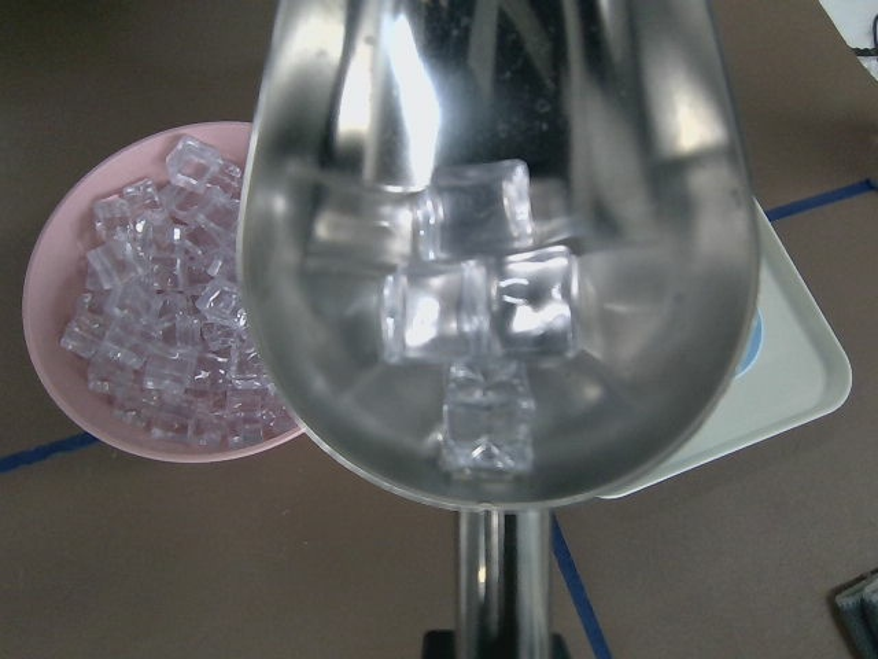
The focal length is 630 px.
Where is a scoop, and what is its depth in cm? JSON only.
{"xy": [391, 99], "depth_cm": 14.9}
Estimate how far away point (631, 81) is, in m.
0.150
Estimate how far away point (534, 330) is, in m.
0.140
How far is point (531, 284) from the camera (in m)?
0.143
